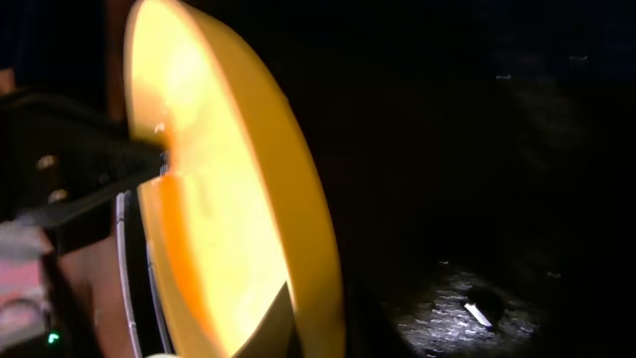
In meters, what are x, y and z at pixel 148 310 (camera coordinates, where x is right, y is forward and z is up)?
(-0.130, 0.250, -0.104)

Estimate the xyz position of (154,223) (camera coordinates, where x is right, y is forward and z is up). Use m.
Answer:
(-0.104, 0.208, -0.030)

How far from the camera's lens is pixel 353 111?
0.117 metres

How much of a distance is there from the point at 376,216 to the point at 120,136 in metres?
0.162

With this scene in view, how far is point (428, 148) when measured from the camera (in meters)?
0.101

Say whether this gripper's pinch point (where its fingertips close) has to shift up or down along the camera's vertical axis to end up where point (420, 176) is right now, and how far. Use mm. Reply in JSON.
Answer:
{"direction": "up", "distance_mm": 35}

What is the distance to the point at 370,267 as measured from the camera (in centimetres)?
12.1

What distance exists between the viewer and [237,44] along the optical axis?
0.092 meters

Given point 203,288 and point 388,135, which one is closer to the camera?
point 388,135

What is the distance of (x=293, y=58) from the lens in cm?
13.4

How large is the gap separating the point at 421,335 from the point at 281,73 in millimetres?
115

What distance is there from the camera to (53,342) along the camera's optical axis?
0.439 m

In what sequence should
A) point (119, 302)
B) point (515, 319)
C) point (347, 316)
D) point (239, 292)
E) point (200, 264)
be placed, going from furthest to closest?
point (119, 302), point (200, 264), point (239, 292), point (515, 319), point (347, 316)

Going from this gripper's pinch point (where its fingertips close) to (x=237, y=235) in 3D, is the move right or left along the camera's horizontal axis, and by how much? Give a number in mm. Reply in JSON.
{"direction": "left", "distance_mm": 37}

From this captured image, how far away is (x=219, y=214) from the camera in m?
0.163

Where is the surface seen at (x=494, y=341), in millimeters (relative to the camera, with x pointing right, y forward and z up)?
(53, 94, -48)

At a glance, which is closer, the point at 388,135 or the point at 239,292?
the point at 388,135

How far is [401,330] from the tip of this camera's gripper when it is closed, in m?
0.042

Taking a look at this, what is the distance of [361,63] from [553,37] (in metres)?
0.055

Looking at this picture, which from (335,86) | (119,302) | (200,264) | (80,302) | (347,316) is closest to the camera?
(347,316)

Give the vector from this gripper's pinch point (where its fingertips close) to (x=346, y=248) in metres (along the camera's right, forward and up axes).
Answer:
(0.012, 0.032, 0.007)

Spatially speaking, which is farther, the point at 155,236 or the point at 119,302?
the point at 119,302

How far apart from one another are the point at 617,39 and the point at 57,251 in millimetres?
399

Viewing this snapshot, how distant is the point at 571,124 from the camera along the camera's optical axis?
0.076m

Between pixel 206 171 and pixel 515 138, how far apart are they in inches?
5.41

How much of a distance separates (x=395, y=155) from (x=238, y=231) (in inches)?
3.20

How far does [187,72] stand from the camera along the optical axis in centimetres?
15.2
